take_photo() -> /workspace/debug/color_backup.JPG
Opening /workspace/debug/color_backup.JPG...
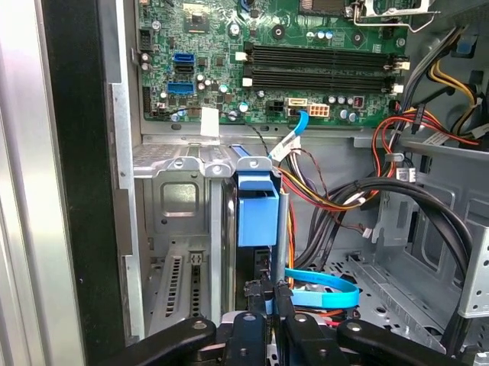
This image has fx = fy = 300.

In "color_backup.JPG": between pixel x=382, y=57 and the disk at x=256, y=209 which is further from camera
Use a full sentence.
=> Between pixel x=382, y=57 and the disk at x=256, y=209, the greater distance from the camera belongs to pixel x=382, y=57.
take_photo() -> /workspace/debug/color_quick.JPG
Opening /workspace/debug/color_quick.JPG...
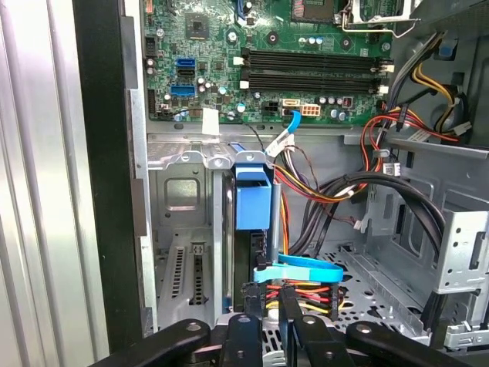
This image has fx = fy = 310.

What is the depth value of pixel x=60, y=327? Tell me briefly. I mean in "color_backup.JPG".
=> The range from the camera to pixel x=60, y=327 is 33.4 cm.
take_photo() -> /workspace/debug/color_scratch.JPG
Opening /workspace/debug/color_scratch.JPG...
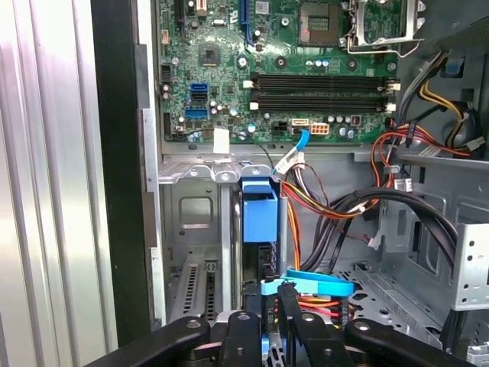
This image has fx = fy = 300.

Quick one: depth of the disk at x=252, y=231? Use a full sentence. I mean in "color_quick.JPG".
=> The camera is separated from the disk at x=252, y=231 by 19.5 cm.
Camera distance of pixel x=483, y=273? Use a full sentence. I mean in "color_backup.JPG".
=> Judging by eye, pixel x=483, y=273 is 18.4 cm from the camera.
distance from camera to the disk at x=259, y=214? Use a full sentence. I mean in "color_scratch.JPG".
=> The disk at x=259, y=214 lies at roughly 18.9 cm from the camera.
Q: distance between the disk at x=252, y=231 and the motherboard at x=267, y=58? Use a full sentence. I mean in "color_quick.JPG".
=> The real-world distance between the disk at x=252, y=231 and the motherboard at x=267, y=58 is approximately 18.8 cm.
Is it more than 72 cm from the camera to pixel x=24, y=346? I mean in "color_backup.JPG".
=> no
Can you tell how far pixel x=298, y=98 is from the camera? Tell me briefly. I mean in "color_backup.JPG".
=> Pixel x=298, y=98 appears at a camera distance of 28.7 cm.
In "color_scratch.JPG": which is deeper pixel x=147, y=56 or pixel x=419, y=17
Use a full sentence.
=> Checking pixel x=147, y=56 against pixel x=419, y=17, the farther from the camera turns out to be pixel x=419, y=17.
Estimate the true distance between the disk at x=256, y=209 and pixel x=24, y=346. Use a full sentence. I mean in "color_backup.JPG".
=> The actual distance between the disk at x=256, y=209 and pixel x=24, y=346 is close to 34.8 cm.
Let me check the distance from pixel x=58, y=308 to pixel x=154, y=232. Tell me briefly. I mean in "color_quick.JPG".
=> Going straight from pixel x=58, y=308 to pixel x=154, y=232 covers 14.9 cm.
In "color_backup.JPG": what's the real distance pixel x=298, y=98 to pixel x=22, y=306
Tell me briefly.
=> Straight-line distance, pixel x=298, y=98 to pixel x=22, y=306: 36.4 cm.
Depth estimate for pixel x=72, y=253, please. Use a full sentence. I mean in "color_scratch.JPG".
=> The estimated depth of pixel x=72, y=253 from the camera is 34.6 cm.
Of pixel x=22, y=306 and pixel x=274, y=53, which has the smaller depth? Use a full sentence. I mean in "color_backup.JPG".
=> When pixel x=22, y=306 and pixel x=274, y=53 are compared by distance to the camera, the closer is pixel x=274, y=53.
